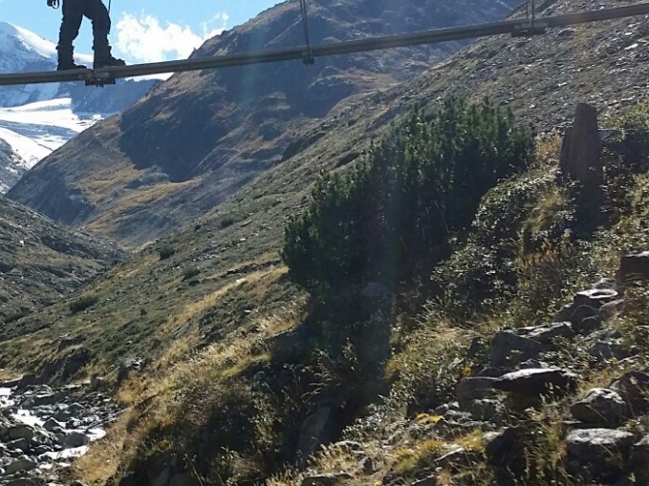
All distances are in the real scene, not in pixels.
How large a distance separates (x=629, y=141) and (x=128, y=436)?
939cm

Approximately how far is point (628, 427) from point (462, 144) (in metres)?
13.9

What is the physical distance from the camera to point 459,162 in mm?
21927

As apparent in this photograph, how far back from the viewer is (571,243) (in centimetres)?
1667

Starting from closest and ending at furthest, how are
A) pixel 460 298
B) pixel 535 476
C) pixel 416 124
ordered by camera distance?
pixel 535 476, pixel 460 298, pixel 416 124

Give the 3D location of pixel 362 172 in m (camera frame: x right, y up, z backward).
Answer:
(0.75, 1.52, -24.32)

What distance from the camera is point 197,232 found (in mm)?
78662

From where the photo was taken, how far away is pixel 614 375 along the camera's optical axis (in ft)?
31.6

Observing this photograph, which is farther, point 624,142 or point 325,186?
point 325,186

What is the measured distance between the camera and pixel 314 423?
43.3ft

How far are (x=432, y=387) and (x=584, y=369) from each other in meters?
2.61

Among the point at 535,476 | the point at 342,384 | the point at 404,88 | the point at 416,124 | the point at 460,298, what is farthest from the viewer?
the point at 404,88

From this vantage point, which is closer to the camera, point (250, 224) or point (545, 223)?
point (545, 223)

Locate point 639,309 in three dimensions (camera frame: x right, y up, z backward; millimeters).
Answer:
(2764, -574, -11027)

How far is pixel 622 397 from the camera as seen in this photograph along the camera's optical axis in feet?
29.6

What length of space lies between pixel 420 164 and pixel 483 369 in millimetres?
10813

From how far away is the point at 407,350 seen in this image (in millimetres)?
14749

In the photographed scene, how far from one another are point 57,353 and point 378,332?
39.1 metres

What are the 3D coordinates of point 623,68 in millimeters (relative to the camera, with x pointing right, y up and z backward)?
(7613, 4647, -31217)

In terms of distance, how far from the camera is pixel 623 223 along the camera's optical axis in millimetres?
16277

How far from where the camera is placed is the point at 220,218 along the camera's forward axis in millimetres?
78739

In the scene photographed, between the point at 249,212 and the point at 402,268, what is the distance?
2019 inches

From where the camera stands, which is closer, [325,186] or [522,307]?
[522,307]
